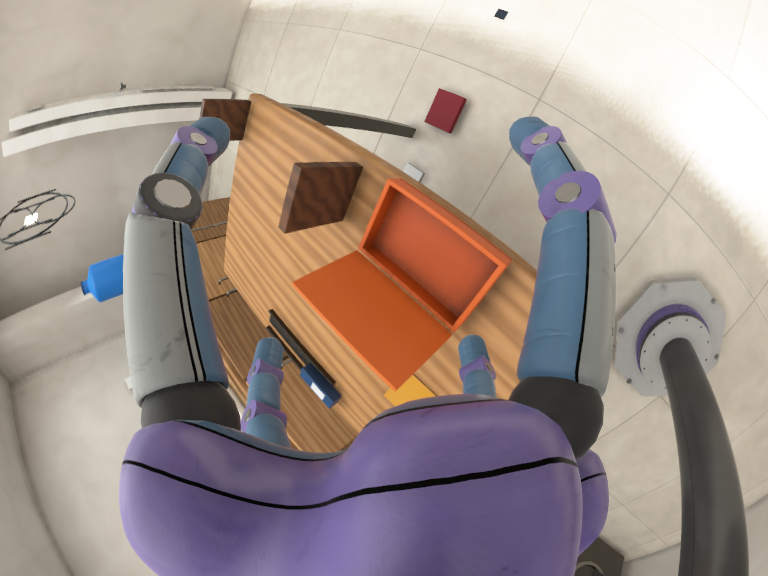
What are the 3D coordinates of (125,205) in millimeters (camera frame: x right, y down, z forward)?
(-2498, -797, 2041)

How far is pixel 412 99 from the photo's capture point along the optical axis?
118.2cm

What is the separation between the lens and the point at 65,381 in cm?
152.6

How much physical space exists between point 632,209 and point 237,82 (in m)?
2.90

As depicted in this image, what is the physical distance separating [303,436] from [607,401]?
140.8cm

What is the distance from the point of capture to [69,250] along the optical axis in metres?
1.71

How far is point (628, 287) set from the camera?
87.7cm

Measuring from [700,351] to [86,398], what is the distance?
13.106ft

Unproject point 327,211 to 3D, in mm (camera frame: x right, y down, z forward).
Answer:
(-101, -137, 515)

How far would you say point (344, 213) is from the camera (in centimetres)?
55.8

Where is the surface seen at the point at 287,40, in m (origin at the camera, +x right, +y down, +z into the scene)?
(-0.668, -1.713, 1.488)

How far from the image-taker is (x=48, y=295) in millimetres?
1654

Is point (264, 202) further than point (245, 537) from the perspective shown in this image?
Yes

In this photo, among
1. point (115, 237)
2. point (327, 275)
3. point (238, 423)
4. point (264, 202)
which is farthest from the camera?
point (115, 237)

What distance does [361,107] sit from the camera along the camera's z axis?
1355 mm

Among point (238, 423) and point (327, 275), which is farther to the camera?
point (327, 275)

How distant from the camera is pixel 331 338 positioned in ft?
2.35

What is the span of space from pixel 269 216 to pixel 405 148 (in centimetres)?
83.5

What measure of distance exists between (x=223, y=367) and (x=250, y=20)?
9.880 ft

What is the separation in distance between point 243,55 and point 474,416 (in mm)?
2947

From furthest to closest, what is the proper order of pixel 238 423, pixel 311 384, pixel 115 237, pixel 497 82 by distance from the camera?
pixel 115 237
pixel 497 82
pixel 311 384
pixel 238 423

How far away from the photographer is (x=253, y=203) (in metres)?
0.76
